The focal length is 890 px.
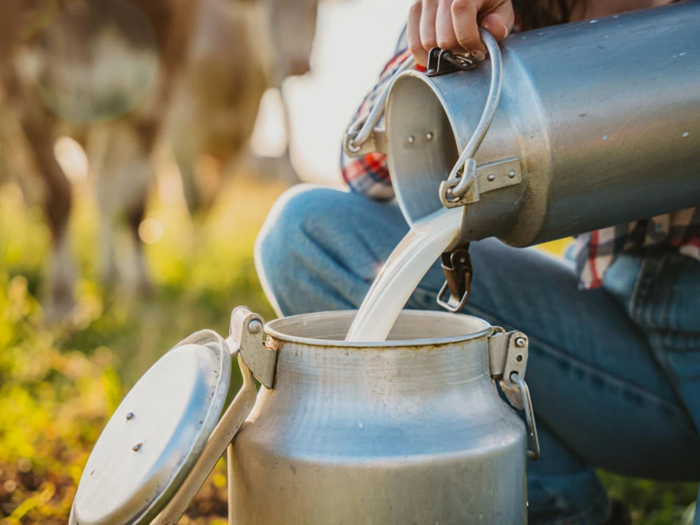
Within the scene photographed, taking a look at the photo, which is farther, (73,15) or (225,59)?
(225,59)

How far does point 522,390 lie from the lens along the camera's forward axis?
0.96 m

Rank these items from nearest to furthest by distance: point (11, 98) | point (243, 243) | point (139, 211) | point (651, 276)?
point (651, 276) < point (11, 98) < point (139, 211) < point (243, 243)

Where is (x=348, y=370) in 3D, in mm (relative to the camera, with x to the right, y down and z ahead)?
(-2, 110, 905)

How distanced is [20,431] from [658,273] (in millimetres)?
1355

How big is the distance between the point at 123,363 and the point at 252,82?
3.06 m

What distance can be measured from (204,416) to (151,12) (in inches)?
119

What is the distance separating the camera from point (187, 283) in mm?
3684

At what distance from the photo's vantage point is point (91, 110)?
137 inches

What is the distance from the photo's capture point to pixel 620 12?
1261mm

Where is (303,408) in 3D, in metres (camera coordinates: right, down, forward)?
(-0.05, 0.15, 0.92)

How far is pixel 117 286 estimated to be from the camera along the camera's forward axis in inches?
145

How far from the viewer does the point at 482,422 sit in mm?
917

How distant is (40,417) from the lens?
6.49ft

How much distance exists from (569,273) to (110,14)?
8.62 ft

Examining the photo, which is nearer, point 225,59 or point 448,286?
point 448,286

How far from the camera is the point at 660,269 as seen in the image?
1.26 meters

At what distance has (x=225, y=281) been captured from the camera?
3.52 meters

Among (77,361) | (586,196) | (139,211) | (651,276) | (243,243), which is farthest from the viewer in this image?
(243,243)

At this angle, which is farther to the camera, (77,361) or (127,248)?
(127,248)

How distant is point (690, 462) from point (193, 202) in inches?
146

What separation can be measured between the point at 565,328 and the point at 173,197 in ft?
18.8

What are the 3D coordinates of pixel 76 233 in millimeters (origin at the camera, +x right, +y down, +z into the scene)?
(-1562, -164, 5106)
